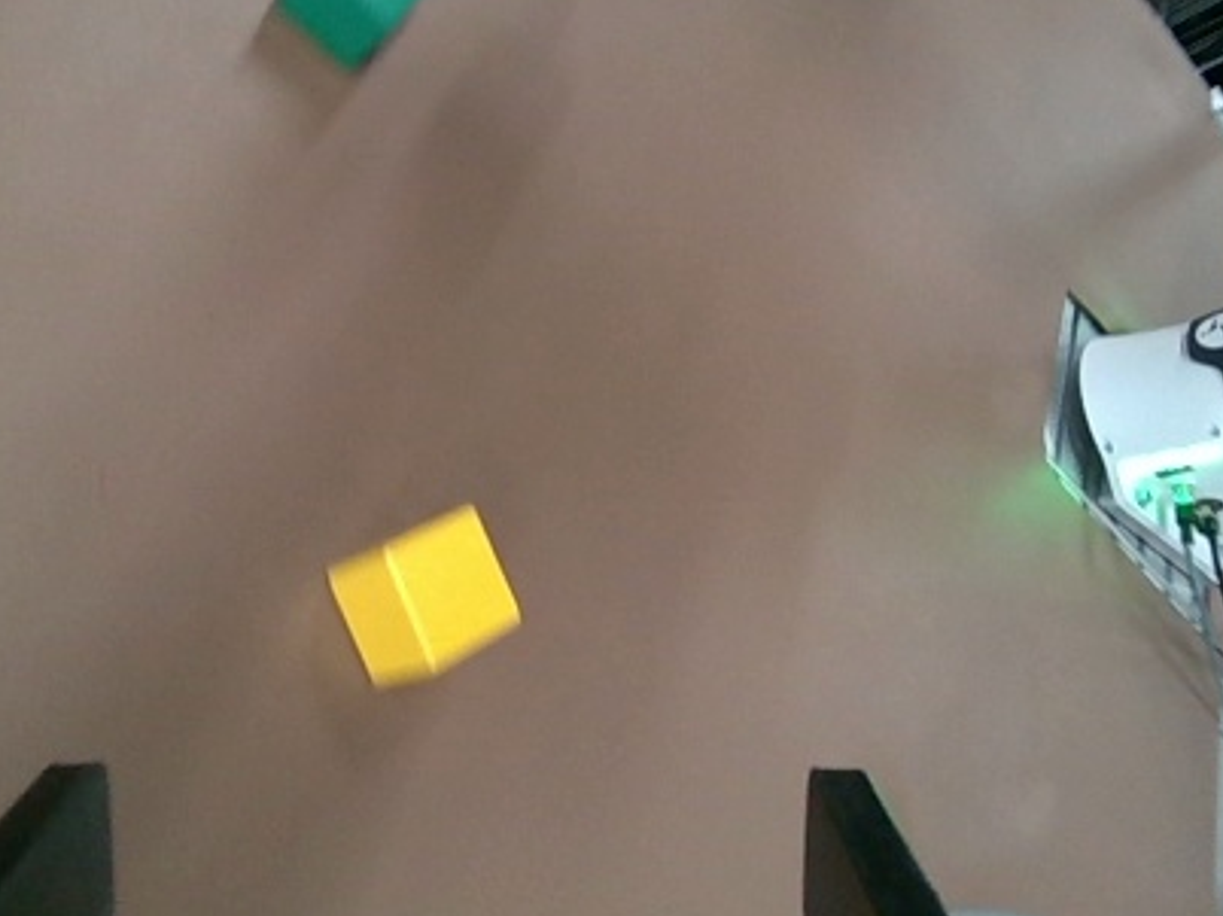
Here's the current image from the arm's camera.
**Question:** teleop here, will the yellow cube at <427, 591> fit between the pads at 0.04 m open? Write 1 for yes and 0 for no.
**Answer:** 0

